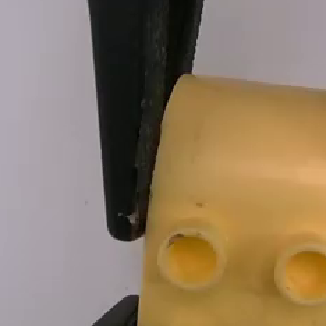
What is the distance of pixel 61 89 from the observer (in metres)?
0.291

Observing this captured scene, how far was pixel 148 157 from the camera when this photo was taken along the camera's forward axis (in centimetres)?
7.9

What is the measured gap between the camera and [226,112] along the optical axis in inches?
3.14

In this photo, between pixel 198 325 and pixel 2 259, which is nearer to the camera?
pixel 198 325

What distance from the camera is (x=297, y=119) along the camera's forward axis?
7.8 centimetres

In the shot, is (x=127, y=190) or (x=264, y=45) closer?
(x=127, y=190)

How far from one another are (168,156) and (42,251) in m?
0.202

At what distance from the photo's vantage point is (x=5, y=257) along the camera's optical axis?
269 mm

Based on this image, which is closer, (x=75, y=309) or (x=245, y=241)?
(x=245, y=241)

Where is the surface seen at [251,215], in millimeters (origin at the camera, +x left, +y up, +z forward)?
(-12, -7, 76)

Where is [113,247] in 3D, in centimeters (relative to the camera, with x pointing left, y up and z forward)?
(2.2, -3.9, 26.7)

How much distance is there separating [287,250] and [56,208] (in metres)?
0.211

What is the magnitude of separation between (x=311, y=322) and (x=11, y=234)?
215mm

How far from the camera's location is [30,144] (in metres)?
0.284

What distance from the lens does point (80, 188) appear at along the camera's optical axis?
10.86 inches

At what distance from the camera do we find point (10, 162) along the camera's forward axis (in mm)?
282
